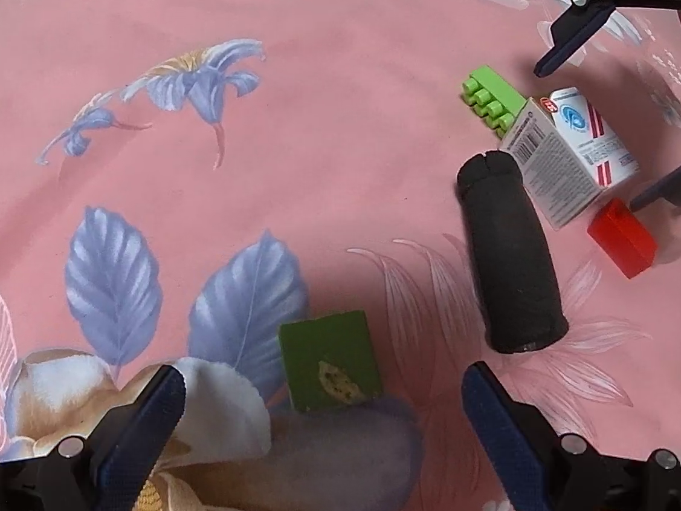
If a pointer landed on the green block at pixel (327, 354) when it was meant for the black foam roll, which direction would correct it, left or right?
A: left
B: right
B
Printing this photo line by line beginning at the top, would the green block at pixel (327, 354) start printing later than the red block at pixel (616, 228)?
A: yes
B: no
A
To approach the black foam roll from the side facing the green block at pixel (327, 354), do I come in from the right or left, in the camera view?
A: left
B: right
A
